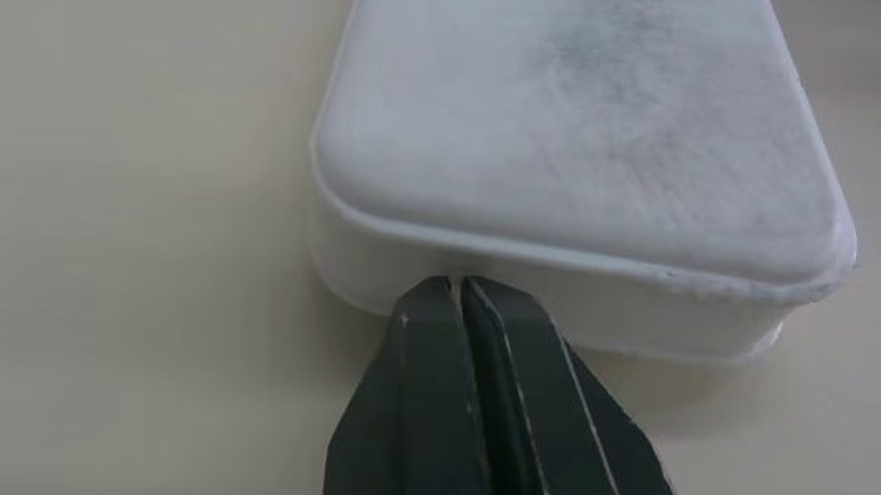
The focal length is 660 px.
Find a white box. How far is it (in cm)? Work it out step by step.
Pixel: (568, 115)
Endpoints: (324, 105), (808, 105)
Apparent size = 808 - 324 = 484 px
Real size ≈ 8.1 cm
Distance = focal length · real size / apparent size = 660 · 8.1 / 484 = 11.0 cm
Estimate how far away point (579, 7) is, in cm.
12.0
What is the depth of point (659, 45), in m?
0.115
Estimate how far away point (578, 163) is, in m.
0.097
